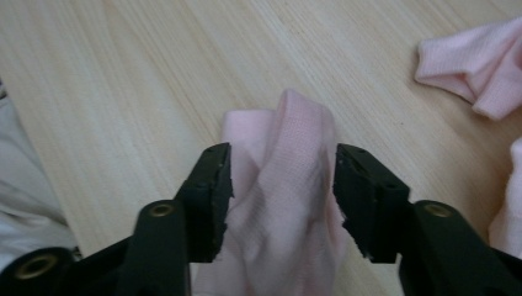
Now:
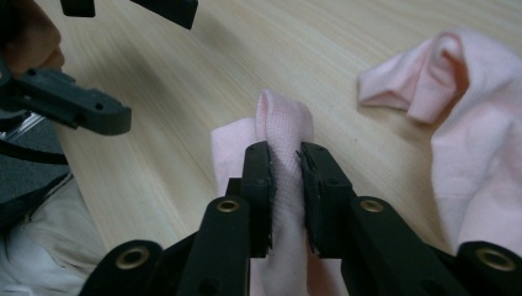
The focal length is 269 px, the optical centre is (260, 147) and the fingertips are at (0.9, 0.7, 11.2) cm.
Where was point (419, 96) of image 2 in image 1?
[495, 87]
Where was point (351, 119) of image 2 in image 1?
[400, 96]
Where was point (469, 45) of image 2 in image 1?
out of view
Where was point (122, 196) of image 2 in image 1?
[89, 143]
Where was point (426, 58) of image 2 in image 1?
[517, 41]
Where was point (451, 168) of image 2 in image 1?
out of view
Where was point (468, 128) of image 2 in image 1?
out of view
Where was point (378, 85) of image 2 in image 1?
[450, 63]
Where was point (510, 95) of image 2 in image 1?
out of view
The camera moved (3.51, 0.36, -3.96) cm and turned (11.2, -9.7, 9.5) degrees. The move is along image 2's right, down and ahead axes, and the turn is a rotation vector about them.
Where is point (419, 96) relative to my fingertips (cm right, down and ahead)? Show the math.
Same point in image 1: (495, 87)
Lens distortion: small
Without the rotation = (495, 87) rotated by (-11.2, 9.7, -9.5) degrees = (565, 88)
Disparity in x = 565 − 419 = 146 px
Pixels from centre = 565 − 260 = 305 px
Depth = (focal length × move right − pixels from centre × move ahead) / disparity = (269 × 3.51 − 305 × (-3.96)) / 146 = (944.19 − (-1207.8)) / 146 = 2151.99 / 146 = 14.7 cm
Right of the camera = (x − centre x) × depth / focal length = (419 − 260) × 14.7 / 269 = 8.7 cm
Down from the camera = (y − centre y) × depth / focal length = (96 − 147) × 14.7 / 269 = -2.8 cm
Offset = (right, down, depth) − fingertips = (8.7, -2.8, 14.7) − (0.9, 0.7, 11.2) = (7.8, -3.5, 3.5) cm
Between the fingers? no
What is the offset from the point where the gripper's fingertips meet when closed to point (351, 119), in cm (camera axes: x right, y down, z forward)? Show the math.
Same point in image 1: (400, 96)
Lens distortion: small
Without the rotation = (400, 96) rotated by (-11.2, 9.7, -9.5) degrees = (452, 118)
Disparity in x = 452 − 351 = 101 px
Pixels from centre = 452 − 260 = 192 px
Depth = (focal length × move right − pixels from centre × move ahead) / disparity = (269 × 3.51 − 192 × (-3.96)) / 101 = (944.19 − (-760.32)) / 101 = 1704.51 / 101 = 16.9 cm
Right of the camera = (x − centre x) × depth / focal length = (351 − 260) × 16.9 / 269 = 5.7 cm
Down from the camera = (y − centre y) × depth / focal length = (119 − 147) × 16.9 / 269 = -1.8 cm
Offset = (right, down, depth) − fingertips = (5.7, -1.8, 16.9) − (0.9, 0.7, 11.2) = (4.8, -2.5, 5.7) cm
Between the fingers? no
